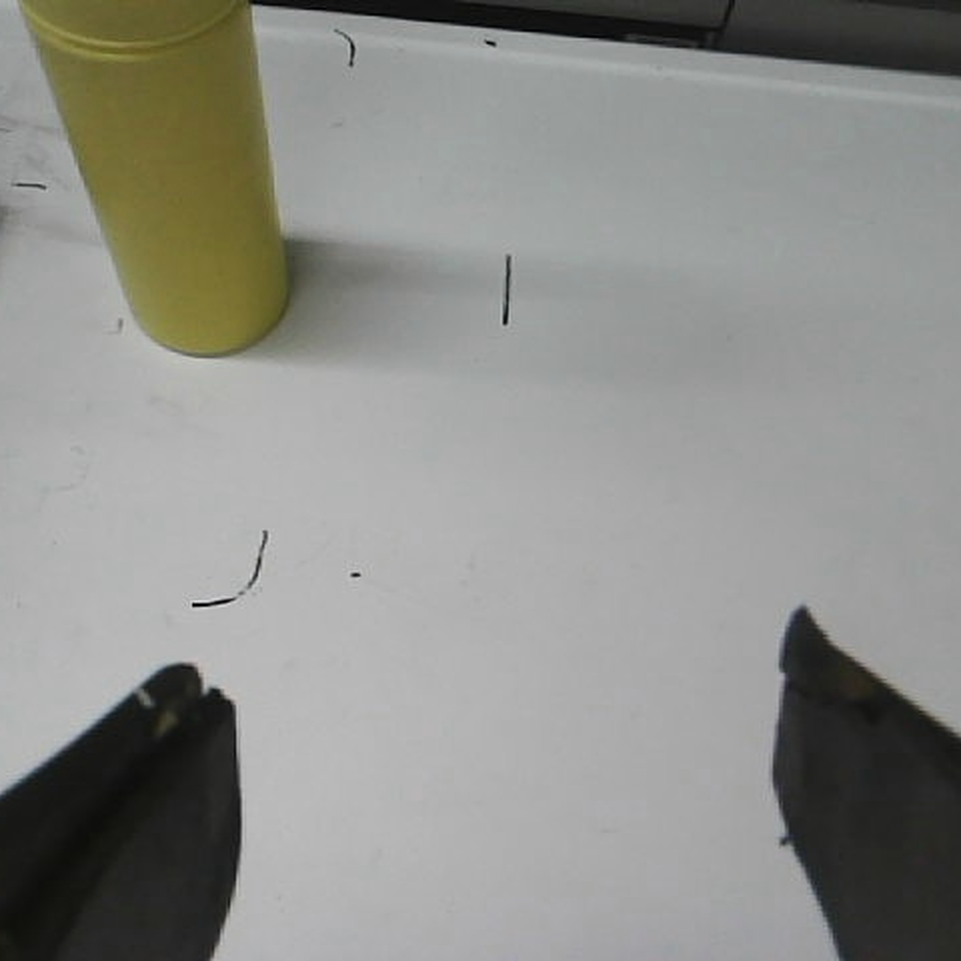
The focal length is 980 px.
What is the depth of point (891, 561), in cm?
37.4
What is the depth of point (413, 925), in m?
0.298
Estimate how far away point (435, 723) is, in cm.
32.9
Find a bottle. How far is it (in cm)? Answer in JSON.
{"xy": [155, 79], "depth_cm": 27.4}
